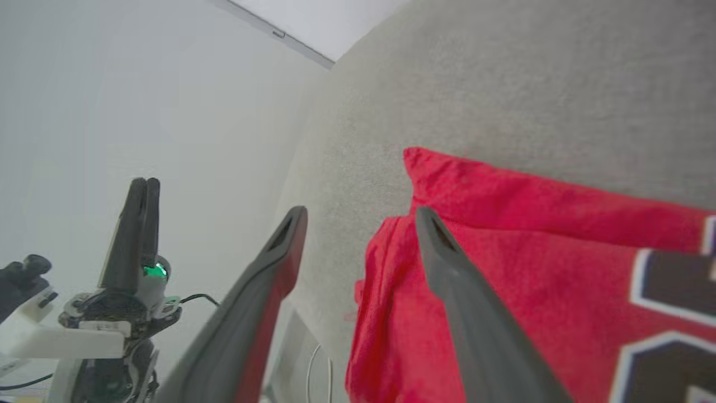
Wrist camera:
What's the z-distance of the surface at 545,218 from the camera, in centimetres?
Depth: 14.5 centimetres.
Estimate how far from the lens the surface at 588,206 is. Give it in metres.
The depth is 0.130 metres.
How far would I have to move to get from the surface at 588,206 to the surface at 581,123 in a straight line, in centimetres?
4.9 centimetres
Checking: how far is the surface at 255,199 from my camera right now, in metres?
I'd say 0.820 metres.
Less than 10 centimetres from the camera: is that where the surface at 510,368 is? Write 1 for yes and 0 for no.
1
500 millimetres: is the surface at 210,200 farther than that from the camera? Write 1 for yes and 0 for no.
1
